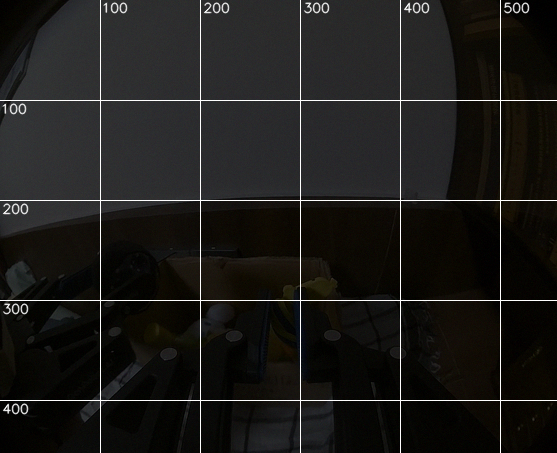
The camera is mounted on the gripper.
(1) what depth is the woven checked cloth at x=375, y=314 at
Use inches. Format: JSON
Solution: {"answer_in": 13.2}
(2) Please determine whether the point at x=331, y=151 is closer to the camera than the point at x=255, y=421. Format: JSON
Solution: {"answer": false}
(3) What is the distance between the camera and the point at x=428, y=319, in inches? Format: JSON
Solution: {"answer_in": 12.5}
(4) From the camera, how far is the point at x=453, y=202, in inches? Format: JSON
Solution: {"answer_in": 11.6}
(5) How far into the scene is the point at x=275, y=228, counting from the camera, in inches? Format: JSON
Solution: {"answer_in": 12.3}
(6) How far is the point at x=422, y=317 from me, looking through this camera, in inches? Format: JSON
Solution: {"answer_in": 12.4}
